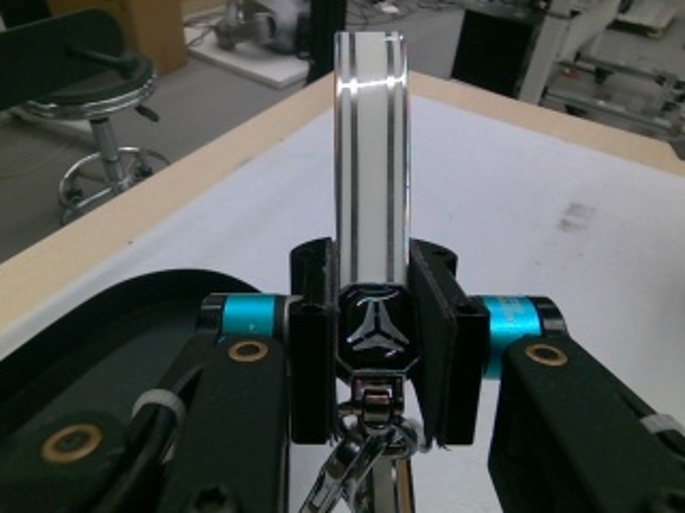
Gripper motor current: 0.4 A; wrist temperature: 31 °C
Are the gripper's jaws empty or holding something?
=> Holding something
Find the distance between the strap at (373, 150) and the camera.
=> roughly 0.09 m
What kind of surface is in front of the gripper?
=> A table with a white covering
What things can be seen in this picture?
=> Gripper, striped strap with metal clasp, black tray, table, stool
Find the distance between the spot at pixel (493, 30) and the camera.
=> roughly 1.97 m
How far back from the lens is the spot at pixel (170, 67)?
=> roughly 2.07 m
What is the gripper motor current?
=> The gripper motor current is 0.4 A.
I'm wondering how far the spot at pixel (585, 78) is from the strap at (373, 150).
=> roughly 2.67 m
